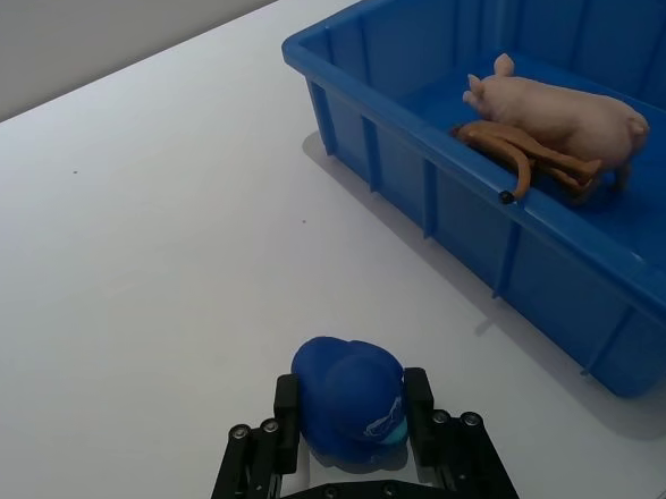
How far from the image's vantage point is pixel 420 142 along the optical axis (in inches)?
6.71

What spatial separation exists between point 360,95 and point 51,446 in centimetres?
20.7

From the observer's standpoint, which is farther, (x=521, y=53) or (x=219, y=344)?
(x=521, y=53)

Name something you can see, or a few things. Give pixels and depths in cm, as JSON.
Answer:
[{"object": "small blue toy", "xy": [348, 398], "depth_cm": 15.3}]

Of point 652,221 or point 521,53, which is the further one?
point 521,53

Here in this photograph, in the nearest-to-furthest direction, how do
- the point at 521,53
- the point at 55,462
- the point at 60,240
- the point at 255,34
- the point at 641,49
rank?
the point at 55,462 → the point at 641,49 → the point at 60,240 → the point at 521,53 → the point at 255,34

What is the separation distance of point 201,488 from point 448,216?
153mm

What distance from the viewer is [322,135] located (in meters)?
0.27

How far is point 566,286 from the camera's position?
0.506 ft

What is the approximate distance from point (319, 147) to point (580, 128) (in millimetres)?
156

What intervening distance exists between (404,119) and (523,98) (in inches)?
2.90

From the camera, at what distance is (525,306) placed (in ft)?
0.61

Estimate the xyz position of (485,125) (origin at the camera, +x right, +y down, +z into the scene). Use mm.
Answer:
(57, -46, 166)

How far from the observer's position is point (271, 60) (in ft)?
1.25

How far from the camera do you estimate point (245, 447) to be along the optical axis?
15.0 centimetres

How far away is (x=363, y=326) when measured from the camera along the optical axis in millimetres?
208

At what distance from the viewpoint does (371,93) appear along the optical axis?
7.64 inches

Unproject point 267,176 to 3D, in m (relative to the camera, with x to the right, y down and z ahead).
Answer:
(-0.042, -0.047, 0.286)
